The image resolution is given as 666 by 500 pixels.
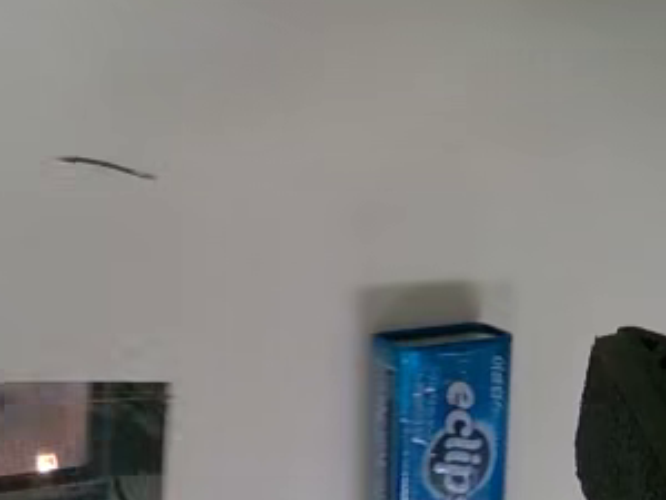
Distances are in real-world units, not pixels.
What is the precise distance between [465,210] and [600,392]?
14.7 cm

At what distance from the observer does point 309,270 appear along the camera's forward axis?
0.237 meters

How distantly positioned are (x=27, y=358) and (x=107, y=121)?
61mm

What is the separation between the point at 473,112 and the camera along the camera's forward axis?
0.248 m

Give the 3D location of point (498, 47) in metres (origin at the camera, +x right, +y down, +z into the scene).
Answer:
(0.047, -0.057, 0.247)

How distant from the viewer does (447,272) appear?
255 mm

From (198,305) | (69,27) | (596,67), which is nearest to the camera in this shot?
(69,27)

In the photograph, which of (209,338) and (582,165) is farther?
(582,165)

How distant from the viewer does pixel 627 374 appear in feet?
0.340

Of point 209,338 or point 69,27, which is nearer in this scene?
point 69,27

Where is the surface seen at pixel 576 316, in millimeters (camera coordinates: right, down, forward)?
(78, 22, 279)

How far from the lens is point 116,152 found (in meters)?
0.209

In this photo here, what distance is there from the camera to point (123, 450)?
0.224 m

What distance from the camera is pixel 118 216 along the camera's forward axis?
8.35 inches

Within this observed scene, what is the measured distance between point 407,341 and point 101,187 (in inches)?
3.66

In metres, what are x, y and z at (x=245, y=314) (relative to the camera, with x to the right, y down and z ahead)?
(-0.023, 0.017, 0.231)

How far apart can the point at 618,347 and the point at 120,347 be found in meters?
0.142

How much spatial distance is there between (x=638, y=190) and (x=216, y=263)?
141 mm

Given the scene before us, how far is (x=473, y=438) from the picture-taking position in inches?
9.76

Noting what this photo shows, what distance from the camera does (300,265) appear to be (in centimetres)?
23.5

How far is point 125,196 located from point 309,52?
60mm

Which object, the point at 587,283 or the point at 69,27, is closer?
the point at 69,27

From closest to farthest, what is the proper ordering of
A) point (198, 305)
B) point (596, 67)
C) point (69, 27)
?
point (69, 27), point (198, 305), point (596, 67)
